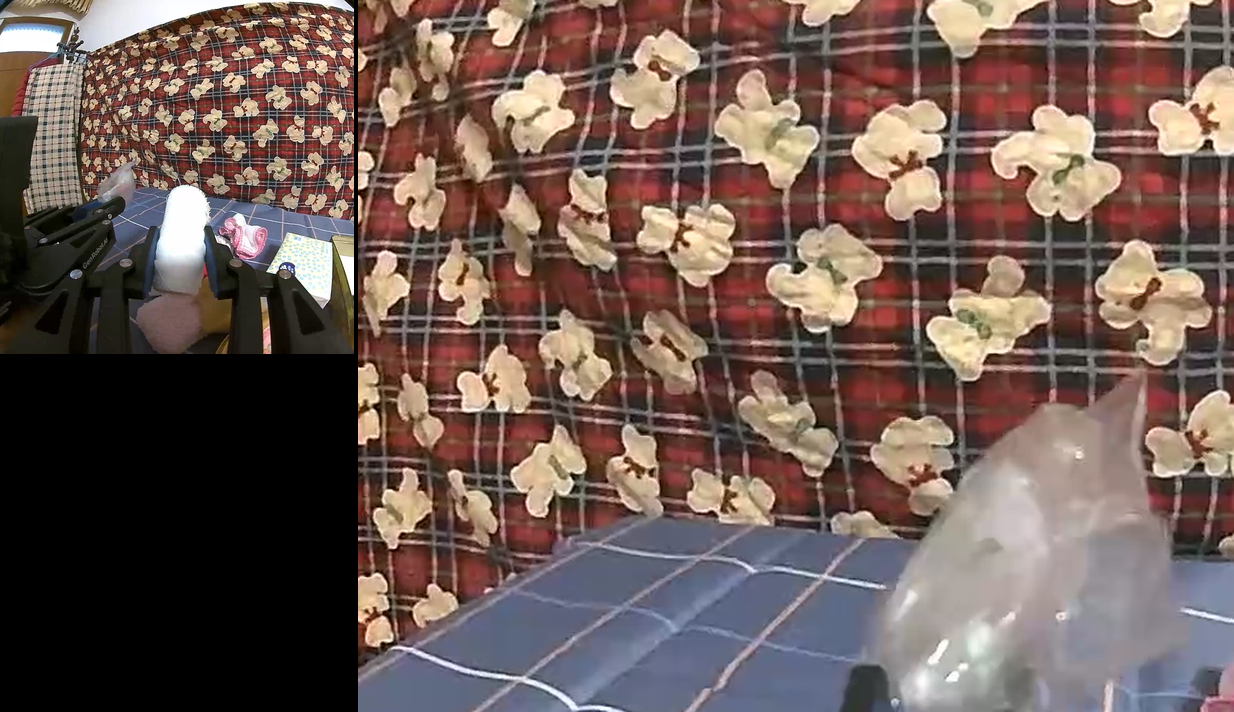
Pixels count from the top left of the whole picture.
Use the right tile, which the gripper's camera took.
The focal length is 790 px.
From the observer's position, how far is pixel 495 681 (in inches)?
13.42

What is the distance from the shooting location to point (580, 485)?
65.0 centimetres

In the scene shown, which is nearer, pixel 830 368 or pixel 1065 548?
pixel 1065 548

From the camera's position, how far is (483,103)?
1.932ft

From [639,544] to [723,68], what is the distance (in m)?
0.33

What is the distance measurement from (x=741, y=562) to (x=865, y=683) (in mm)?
414

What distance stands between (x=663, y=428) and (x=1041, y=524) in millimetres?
522

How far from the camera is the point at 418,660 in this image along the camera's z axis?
1.182 feet

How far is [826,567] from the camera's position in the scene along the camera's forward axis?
0.48 meters

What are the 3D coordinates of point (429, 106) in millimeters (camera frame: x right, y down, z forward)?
(-344, -239, 649)

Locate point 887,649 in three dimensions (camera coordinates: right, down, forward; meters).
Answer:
(0.012, 0.040, 0.101)

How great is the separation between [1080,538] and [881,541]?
43.5 centimetres

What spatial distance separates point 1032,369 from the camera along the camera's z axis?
0.47m

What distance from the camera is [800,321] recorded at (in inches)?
20.46

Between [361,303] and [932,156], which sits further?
[361,303]

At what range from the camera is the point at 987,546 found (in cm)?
10.3

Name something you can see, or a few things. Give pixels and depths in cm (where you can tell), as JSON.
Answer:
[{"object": "crumpled clear plastic bag", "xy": [1039, 562]}, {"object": "bear-print quilt", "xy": [1092, 125], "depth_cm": 43.9}]

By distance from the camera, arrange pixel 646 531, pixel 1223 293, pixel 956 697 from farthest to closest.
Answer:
pixel 646 531, pixel 1223 293, pixel 956 697
